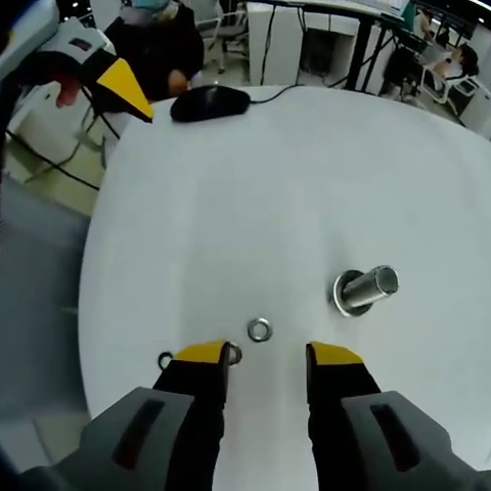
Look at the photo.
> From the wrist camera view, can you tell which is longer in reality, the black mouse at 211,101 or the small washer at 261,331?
the black mouse
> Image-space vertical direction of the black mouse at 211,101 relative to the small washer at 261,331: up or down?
up
